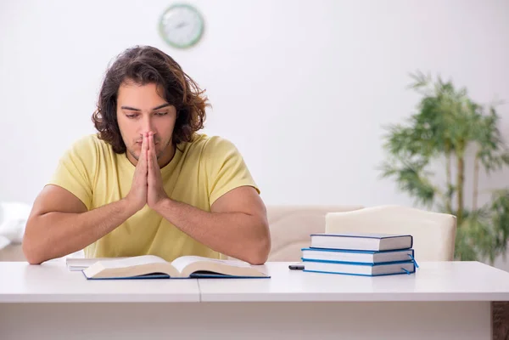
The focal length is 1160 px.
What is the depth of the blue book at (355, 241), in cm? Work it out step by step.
Endpoints: (310, 242), (412, 243)
True span ≈ 27.5 cm
Apparent span = √((412 − 310)² + (243 − 242)²) = 102 px
Depth = focal length × true span / apparent span = 1160 × 27.5 / 102 = 312.7 cm
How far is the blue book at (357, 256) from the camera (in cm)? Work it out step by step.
Endpoints: (301, 255), (413, 256)
True span ≈ 30.0 cm
Apparent span = √((413 − 301)² + (256 − 255)²) = 112 px
Depth = focal length × true span / apparent span = 1160 × 30.0 / 112 = 310.7 cm
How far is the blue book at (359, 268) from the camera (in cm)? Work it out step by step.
Endpoints: (304, 268), (416, 268)
True span ≈ 29.9 cm
Apparent span = 416 − 304 = 112 px
Depth = focal length × true span / apparent span = 1160 × 29.9 / 112 = 309.7 cm
